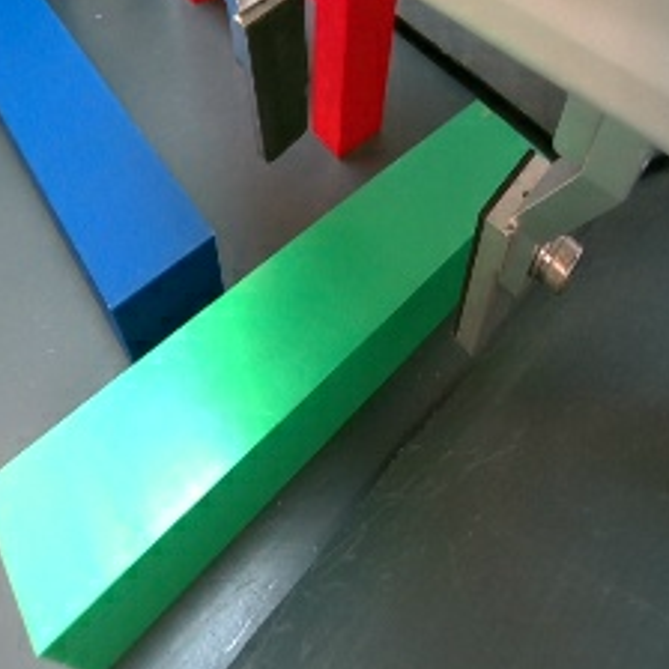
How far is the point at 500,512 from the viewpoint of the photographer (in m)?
0.12

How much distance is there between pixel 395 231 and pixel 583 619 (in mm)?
103

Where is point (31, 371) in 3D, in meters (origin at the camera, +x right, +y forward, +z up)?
(-0.111, 0.172, -0.010)

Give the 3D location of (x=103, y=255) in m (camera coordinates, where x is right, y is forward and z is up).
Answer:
(-0.074, 0.150, 0.019)

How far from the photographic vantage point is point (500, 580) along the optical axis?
0.337 feet

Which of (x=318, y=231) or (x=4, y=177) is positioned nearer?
(x=318, y=231)

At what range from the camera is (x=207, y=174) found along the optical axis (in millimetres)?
220

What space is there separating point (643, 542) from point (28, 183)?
0.814 ft

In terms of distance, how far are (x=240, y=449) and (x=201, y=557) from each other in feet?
0.11

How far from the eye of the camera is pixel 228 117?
23.9 centimetres

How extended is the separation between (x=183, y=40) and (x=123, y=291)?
0.560ft

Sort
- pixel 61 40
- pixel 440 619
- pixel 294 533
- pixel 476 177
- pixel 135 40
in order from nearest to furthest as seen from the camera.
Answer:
pixel 440 619 → pixel 294 533 → pixel 476 177 → pixel 61 40 → pixel 135 40

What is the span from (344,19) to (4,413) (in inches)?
6.63

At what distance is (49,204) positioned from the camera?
0.549ft

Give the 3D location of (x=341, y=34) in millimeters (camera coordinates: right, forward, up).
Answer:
(3, 190, 94)

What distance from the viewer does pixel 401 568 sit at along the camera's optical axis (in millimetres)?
119

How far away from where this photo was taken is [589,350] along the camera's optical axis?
144mm

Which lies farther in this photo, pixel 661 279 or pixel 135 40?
pixel 135 40

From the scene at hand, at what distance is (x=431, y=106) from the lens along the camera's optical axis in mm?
253

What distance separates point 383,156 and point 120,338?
14.0 cm

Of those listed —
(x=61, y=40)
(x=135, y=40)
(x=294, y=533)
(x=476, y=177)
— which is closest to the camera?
(x=294, y=533)

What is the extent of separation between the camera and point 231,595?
143mm
